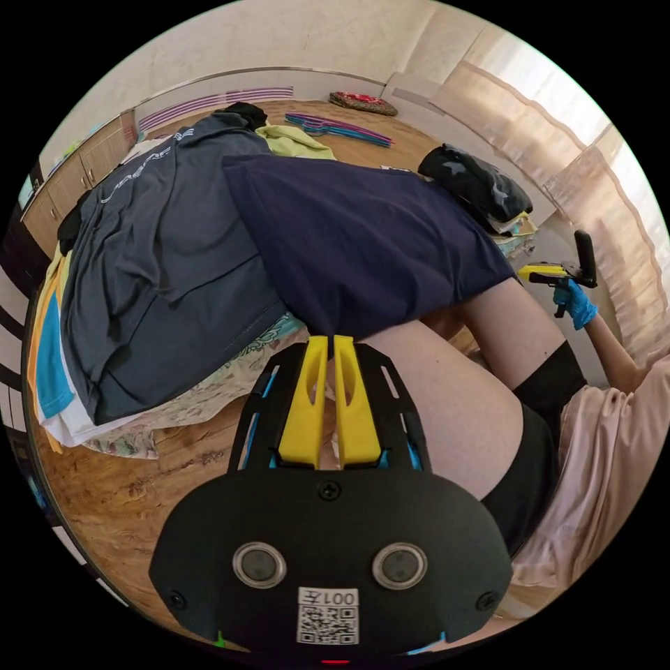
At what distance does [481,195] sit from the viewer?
1.124 ft

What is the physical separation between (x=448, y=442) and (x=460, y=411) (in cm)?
3.2

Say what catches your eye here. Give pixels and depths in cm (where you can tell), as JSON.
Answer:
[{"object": "dark shirt", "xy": [363, 244], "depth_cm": 21.3}, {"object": "grey shirt", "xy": [160, 265]}]

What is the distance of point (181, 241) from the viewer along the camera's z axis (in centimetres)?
16.0

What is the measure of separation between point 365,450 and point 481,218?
0.62 meters

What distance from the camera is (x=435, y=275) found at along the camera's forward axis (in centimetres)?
24.8

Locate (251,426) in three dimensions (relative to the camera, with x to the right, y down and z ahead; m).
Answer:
(-0.035, 0.034, 0.069)

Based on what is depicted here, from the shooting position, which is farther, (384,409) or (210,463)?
(210,463)

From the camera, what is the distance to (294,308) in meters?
0.20

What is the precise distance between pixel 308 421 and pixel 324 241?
0.623 ft

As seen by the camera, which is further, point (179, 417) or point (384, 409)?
point (179, 417)

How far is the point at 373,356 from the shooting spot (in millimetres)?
104

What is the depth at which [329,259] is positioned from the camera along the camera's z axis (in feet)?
0.65

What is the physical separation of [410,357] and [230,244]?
0.771 ft

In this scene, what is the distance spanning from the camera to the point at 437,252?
0.853 ft

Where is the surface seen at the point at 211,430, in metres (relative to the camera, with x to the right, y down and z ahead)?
(-0.467, 0.334, 0.587)

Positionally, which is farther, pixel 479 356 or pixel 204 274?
pixel 479 356

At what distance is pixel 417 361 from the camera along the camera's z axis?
18.7 cm
